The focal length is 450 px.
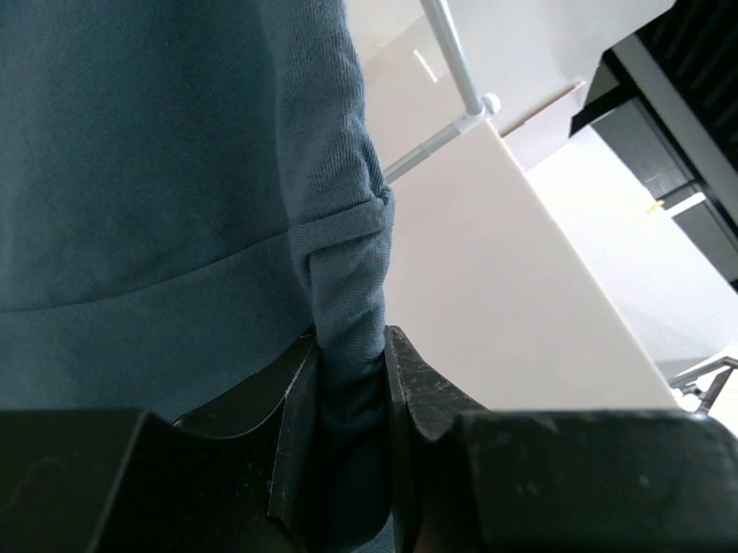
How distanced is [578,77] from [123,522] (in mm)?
1726

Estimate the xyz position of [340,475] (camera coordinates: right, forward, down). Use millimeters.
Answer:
(-9, 122, 52)

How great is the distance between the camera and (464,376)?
0.785 metres

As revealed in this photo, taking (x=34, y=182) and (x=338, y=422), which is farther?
(x=34, y=182)

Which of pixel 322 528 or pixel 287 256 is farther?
pixel 287 256

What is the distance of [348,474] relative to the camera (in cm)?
12.2

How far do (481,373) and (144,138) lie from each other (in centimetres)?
70.4

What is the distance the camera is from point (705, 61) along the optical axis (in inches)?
124.42

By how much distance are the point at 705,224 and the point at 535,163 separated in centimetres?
241.3

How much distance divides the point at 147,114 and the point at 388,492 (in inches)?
5.81

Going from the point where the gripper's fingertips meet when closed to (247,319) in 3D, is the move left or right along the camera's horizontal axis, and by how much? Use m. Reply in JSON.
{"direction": "left", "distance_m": 0.038}

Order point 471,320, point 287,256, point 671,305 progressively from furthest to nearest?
point 671,305 → point 471,320 → point 287,256

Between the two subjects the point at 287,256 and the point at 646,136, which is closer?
the point at 287,256

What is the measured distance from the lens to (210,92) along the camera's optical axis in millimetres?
159

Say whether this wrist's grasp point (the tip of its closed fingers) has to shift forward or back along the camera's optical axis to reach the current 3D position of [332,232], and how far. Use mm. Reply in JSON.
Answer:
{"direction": "back", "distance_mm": 35}

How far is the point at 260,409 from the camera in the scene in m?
0.078

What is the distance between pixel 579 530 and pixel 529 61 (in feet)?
4.576

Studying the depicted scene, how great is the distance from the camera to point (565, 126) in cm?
175.3

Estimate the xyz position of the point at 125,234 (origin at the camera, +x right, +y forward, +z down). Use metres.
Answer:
(-0.090, 0.164, -0.018)

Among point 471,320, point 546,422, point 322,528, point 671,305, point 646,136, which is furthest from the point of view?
point 646,136

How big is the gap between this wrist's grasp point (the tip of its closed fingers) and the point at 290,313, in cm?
2.5

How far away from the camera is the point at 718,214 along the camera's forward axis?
11.204 ft

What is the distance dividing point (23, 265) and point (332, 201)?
137 millimetres

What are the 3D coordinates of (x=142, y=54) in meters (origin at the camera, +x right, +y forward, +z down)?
(-0.080, 0.155, -0.080)

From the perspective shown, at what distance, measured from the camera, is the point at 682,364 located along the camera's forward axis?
1.770 metres

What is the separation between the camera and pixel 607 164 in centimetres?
189.4

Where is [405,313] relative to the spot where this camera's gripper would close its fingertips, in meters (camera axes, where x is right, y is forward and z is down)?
(0.066, 0.674, 0.040)
